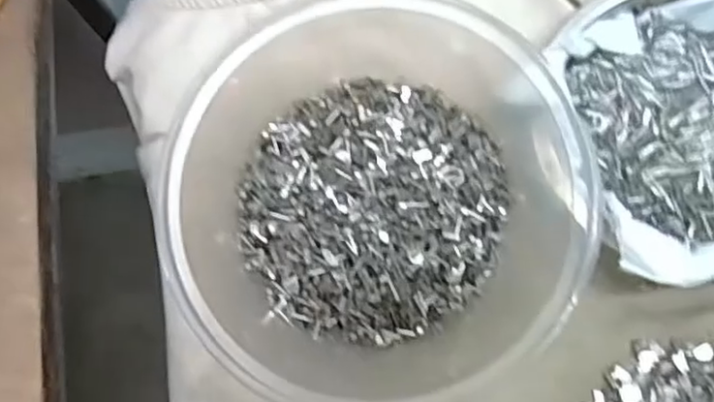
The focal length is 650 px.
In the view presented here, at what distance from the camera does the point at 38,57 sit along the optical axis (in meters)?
0.272

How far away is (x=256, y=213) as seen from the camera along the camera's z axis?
0.260 meters

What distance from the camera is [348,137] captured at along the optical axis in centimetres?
25.5

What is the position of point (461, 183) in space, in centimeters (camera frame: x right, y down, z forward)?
(3.9, -0.7, 25.4)

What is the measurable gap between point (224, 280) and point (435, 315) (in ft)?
0.278

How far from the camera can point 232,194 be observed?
0.260 metres

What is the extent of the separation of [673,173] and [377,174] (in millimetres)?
129

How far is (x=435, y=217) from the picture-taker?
0.835 ft

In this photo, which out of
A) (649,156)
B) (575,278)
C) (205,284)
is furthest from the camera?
(649,156)

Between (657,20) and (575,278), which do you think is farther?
(657,20)

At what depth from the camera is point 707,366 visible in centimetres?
26.8

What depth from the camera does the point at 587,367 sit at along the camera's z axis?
0.271 m

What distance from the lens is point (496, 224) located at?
0.858ft

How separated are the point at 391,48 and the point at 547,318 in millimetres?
136

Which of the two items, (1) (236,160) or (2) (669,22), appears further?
(2) (669,22)

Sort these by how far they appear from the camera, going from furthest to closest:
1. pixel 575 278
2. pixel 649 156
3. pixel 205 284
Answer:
pixel 649 156 → pixel 205 284 → pixel 575 278

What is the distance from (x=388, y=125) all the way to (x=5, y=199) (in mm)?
157

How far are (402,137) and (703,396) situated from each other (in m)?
0.150

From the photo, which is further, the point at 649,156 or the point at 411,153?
the point at 649,156

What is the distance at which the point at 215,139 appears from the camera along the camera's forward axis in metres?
0.258

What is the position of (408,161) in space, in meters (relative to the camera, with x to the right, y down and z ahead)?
(0.019, -0.016, 0.253)

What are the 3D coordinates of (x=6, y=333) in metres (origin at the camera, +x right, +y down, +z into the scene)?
(-0.136, 0.051, 0.248)
